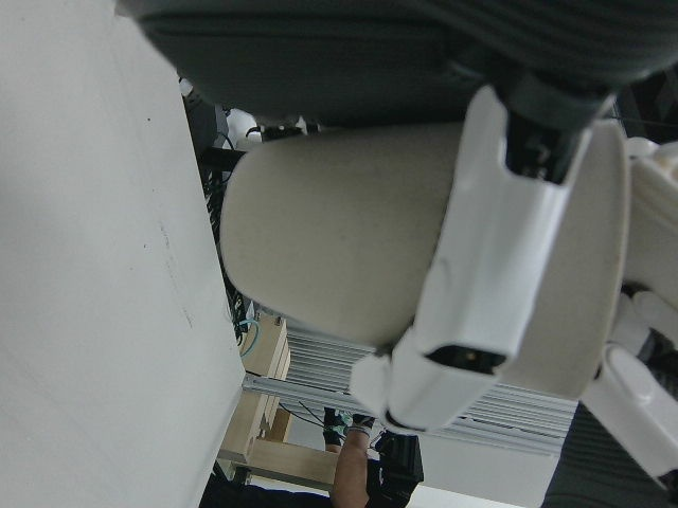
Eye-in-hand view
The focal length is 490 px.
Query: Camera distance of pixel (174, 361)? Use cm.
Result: About 77.9 cm from the camera.
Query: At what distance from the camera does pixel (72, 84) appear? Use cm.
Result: 43.8 cm or so.
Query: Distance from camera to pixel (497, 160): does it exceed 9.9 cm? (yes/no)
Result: No.
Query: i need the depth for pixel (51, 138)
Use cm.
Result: Somewhere near 42.5 cm.
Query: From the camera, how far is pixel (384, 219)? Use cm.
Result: Maybe 10.7 cm.
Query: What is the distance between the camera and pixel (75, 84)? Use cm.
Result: 44.3 cm, roughly.
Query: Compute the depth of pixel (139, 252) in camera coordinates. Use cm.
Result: 60.8 cm, roughly.
